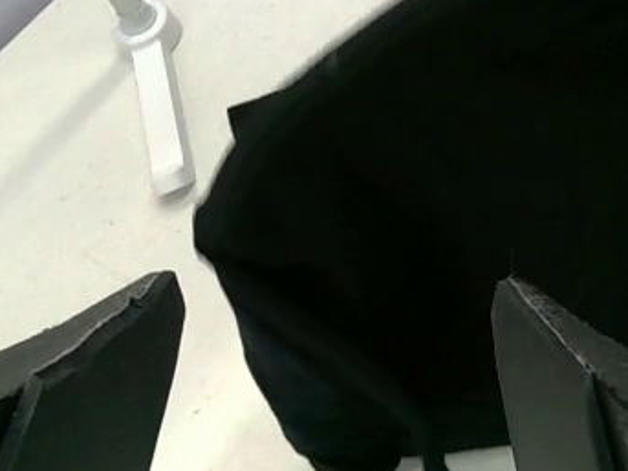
To bring the tool in line with the t-shirt at (610,131), nudge it right.
For the fingertips to be even with the t-shirt at (610,131), the arm must advance 85 millimeters.
